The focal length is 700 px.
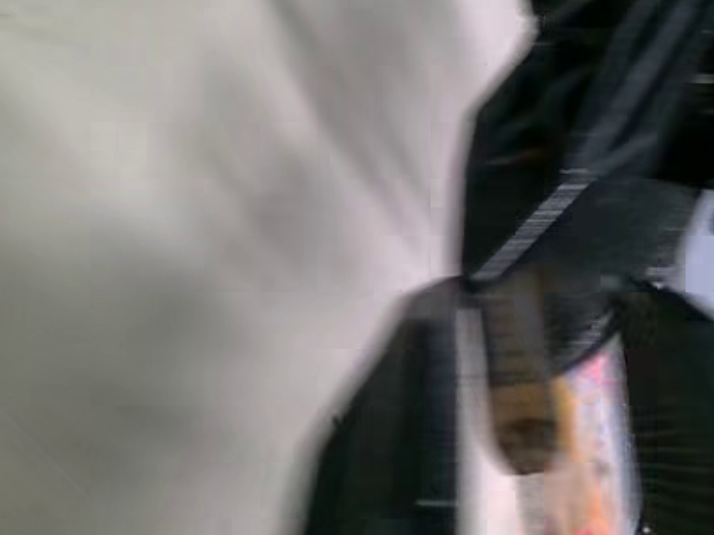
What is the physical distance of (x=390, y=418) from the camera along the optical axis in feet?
0.239

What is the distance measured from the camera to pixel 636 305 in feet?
0.280

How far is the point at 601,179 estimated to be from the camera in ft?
0.312

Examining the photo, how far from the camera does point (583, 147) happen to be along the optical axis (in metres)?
0.093

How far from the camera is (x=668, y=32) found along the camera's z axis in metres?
0.108

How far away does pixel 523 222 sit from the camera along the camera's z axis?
93mm

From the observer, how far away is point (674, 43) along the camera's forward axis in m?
0.108
